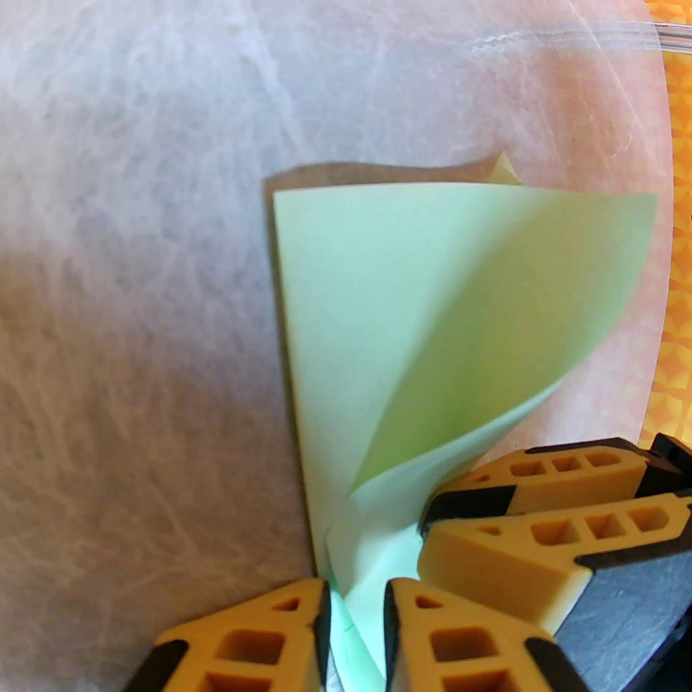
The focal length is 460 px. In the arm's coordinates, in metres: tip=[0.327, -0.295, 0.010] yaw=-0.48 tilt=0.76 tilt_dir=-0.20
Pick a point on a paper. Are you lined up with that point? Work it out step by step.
Paper: at (427, 303)
Where the gripper would land if it went straight down: (317, 571)
Gap right in the image ≈ 0.028 m
Gap up in the image ≈ 0.055 m
Image right, in the arm's axes = (cos(yaw), sin(yaw)) = (cos(-0.48), sin(-0.48)) = (0.887, -0.462)
Image up, in the arm's axes = (-sin(yaw), cos(yaw)) = (0.462, 0.887)
Move = gap right × image right + gap up × image up = 0.028 × (0.887, -0.462) + 0.055 × (0.462, 0.887) = (0.050, 0.036) m
New position = tip + move = (0.327, -0.295) + (0.050, 0.036) = (0.377, -0.259) m
Length of the move = √(0.050² + 0.036²) = 0.062 m
Lined up (within 0.02 m)? 0.062 ≥ 0.02, so no
